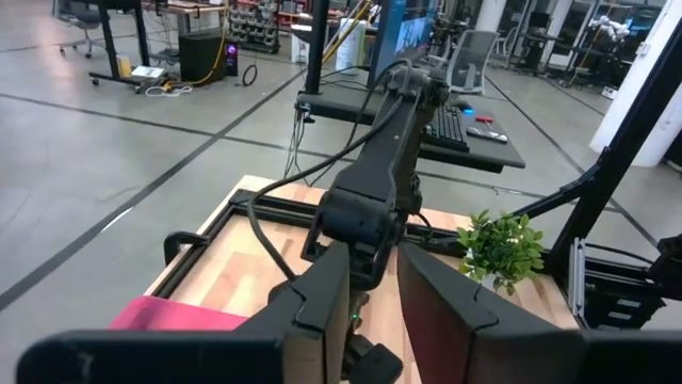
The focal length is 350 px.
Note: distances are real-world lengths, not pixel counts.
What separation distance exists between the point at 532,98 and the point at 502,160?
5.312m

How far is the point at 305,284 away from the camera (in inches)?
2.94

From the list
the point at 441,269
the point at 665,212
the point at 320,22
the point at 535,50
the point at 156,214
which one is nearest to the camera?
the point at 441,269

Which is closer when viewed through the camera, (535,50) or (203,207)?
(203,207)

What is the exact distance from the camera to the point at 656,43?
3.344 meters

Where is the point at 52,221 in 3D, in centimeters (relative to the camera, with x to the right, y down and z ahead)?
(-166.7, 14.8, 195.3)

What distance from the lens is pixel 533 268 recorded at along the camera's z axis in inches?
29.79

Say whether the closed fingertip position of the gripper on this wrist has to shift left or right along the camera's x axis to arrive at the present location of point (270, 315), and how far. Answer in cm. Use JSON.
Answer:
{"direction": "left", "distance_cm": 2.3}

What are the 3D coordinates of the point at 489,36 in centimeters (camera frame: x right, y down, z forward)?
(148.1, -161.3, 348.4)

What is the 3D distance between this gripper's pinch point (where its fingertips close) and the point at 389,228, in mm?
229

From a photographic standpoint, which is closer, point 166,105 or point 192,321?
point 192,321

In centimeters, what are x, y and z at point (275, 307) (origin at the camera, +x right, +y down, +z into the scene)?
(-1.3, 2.1, 6.4)

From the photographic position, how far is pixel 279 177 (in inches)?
107.85

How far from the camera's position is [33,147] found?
2.604m

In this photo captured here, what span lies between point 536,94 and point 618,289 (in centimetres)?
601.9

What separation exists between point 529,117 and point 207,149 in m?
4.436

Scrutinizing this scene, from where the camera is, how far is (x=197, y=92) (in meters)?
4.231

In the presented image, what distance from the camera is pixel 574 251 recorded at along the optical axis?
69.6cm

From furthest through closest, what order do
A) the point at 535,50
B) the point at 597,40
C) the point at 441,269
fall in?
the point at 535,50, the point at 597,40, the point at 441,269

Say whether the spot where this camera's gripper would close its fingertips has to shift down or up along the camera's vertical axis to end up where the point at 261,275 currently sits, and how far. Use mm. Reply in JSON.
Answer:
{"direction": "down", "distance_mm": 131}

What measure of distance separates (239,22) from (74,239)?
4.993 m

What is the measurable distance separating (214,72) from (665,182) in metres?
5.598

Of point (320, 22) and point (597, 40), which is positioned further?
point (597, 40)

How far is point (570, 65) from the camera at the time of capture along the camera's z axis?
5830mm

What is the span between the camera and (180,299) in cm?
57.1

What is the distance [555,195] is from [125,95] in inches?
172.97

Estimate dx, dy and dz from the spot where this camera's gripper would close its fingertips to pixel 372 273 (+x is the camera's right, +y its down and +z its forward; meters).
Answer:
(0.017, 0.056, 0.221)
